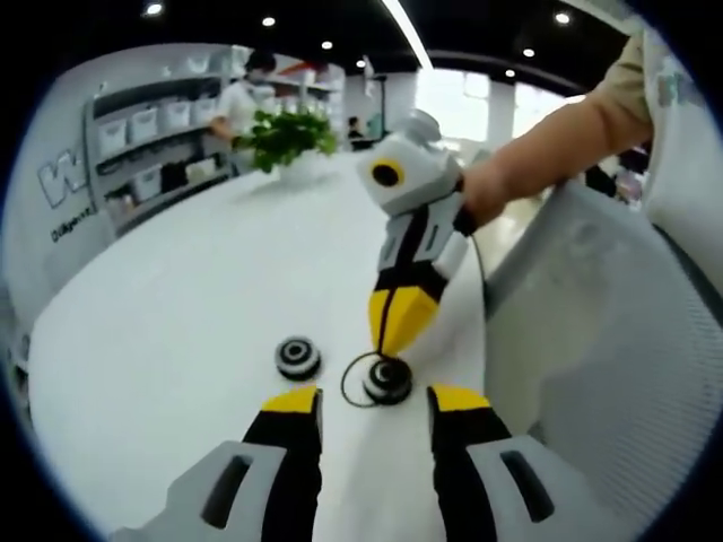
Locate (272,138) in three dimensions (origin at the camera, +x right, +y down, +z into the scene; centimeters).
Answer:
(-31.6, -45.6, 64.2)

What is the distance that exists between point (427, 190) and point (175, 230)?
0.702 meters

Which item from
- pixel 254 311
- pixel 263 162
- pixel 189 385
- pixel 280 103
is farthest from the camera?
pixel 280 103

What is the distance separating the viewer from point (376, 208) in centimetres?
56.6

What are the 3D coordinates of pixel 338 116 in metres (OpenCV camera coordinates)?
(-0.565, -2.881, 3.575)

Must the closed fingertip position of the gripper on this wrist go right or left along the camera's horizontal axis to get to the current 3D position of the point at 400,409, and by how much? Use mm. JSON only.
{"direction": "right", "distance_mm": 22}

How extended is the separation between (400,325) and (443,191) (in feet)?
0.361

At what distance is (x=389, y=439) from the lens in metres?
0.157

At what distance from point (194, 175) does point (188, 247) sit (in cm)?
197.1

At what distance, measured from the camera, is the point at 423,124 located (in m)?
0.158

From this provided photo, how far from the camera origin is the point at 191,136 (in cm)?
164.4

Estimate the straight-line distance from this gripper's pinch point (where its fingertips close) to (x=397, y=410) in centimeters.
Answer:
8.3

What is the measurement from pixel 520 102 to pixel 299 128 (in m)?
5.169

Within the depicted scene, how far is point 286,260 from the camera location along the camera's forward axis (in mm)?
371

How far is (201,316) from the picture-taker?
0.850 feet

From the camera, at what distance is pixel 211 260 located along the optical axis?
37.6 centimetres

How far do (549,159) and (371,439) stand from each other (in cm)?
32.9

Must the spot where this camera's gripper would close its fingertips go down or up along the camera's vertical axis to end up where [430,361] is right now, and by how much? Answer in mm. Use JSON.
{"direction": "down", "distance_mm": 22}

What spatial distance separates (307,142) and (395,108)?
472.5 centimetres

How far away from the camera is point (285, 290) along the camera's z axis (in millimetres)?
307

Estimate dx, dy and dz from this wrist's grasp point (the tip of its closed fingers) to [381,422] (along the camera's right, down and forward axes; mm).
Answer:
(6, 58, 53)

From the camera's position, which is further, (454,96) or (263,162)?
(454,96)

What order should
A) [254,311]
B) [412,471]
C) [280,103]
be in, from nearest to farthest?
1. [412,471]
2. [254,311]
3. [280,103]

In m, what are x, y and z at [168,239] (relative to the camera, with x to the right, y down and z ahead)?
(-0.544, -0.103, 0.476)

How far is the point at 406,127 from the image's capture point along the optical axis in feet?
0.539

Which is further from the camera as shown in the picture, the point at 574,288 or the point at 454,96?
the point at 454,96

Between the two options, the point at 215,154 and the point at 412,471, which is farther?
the point at 215,154
